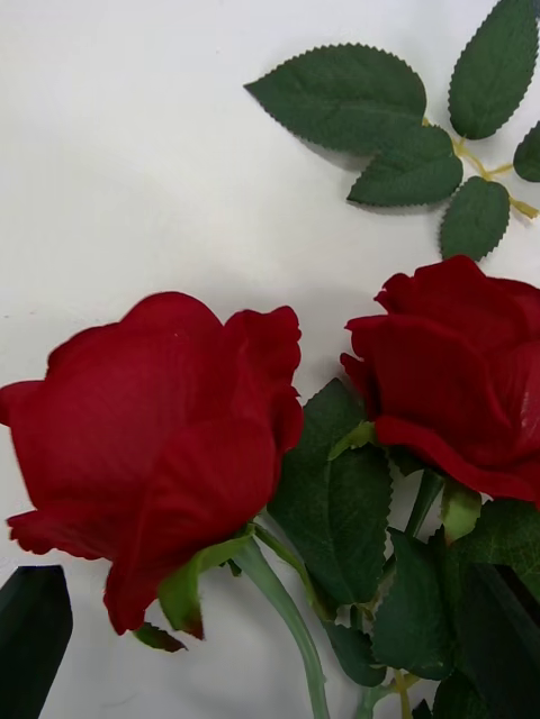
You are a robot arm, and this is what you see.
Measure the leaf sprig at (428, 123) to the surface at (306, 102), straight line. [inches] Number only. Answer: 2.3
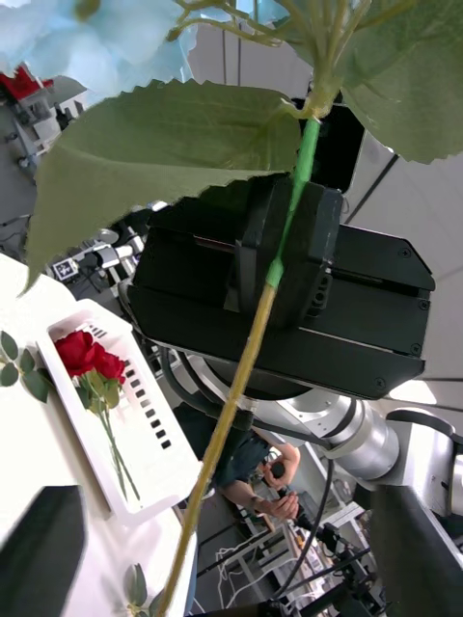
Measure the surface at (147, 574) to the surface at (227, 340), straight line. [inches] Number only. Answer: 24.1
